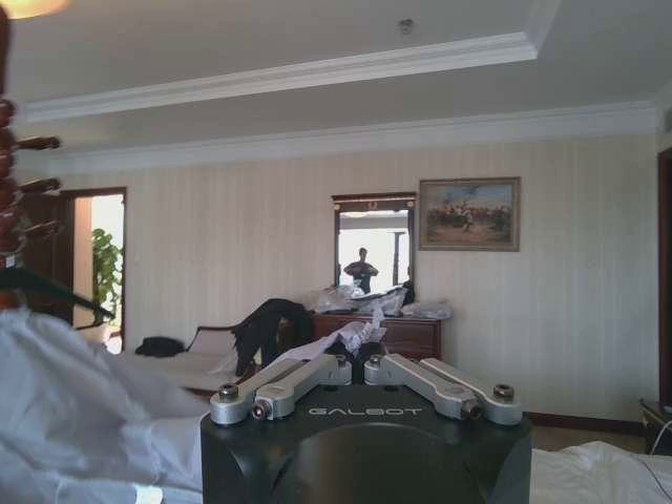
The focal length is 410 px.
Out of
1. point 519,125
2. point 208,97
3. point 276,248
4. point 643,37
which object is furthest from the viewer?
point 276,248

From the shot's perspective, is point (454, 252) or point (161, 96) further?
point (454, 252)

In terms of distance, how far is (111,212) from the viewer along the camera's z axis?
4.704 metres

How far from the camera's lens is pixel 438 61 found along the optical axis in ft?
8.452

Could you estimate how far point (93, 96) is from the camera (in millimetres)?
3306

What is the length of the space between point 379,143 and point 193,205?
6.563ft

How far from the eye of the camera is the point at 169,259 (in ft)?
14.199

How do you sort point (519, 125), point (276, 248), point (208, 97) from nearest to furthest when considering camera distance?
point (208, 97)
point (519, 125)
point (276, 248)

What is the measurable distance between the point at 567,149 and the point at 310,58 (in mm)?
2153

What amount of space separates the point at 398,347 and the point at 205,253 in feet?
7.283

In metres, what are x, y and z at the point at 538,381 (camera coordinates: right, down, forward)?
(1.676, 1.027, 3.302)

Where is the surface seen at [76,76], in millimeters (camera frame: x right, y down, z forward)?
(-1842, -1294, 2945)

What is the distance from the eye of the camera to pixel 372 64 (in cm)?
269.6

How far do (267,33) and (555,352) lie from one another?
3138mm

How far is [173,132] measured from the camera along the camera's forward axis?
12.770 ft

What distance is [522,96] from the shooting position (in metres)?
3.013

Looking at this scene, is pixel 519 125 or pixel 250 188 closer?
pixel 519 125

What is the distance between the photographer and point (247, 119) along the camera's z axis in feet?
11.529

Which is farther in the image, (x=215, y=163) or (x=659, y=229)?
(x=215, y=163)

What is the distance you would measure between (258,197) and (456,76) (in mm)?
2135

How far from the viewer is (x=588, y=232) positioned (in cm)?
321.4

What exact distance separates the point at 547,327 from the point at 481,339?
0.521 m

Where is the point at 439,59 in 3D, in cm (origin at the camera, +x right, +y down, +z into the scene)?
(68.3, -123.3, 257.3)
